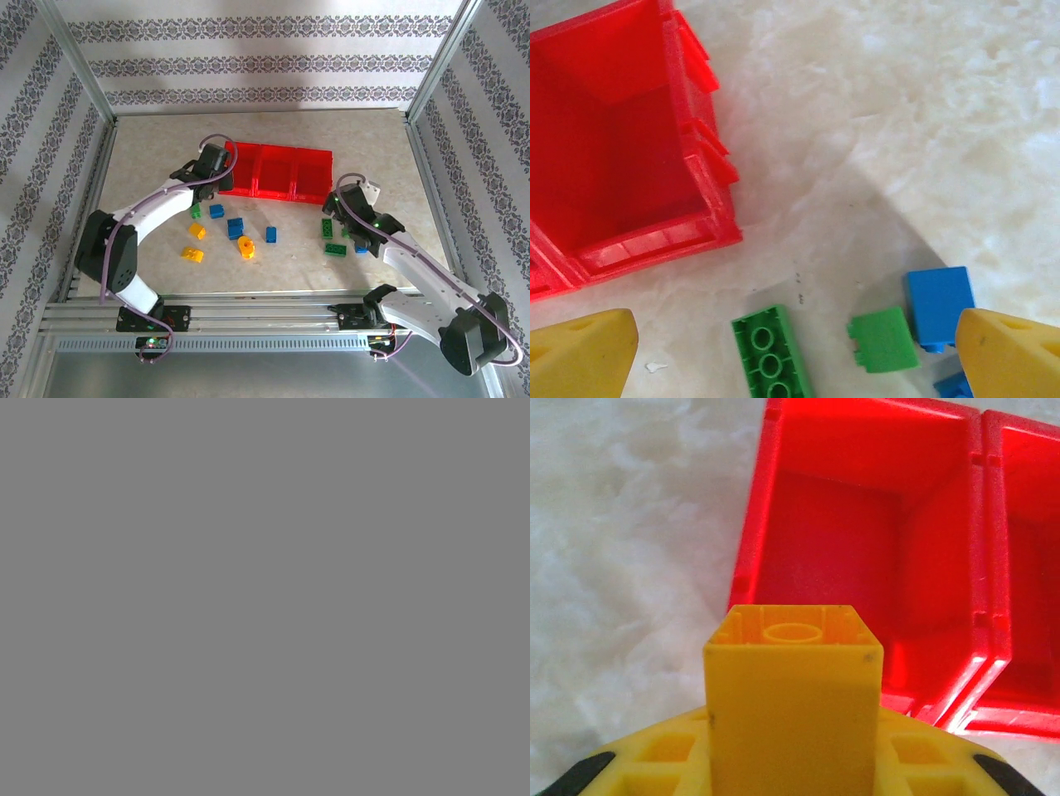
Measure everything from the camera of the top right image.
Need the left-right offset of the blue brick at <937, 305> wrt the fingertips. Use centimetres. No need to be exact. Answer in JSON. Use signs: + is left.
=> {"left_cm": -8}
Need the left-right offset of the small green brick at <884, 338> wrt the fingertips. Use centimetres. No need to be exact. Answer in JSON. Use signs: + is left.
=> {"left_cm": -5}
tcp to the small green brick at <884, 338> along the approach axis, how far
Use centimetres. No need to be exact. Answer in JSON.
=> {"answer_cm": 6}
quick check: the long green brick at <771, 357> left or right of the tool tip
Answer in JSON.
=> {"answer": "left"}
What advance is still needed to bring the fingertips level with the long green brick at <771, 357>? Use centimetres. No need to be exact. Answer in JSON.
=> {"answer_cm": 7}
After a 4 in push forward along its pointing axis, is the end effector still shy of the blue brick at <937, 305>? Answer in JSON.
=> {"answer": false}
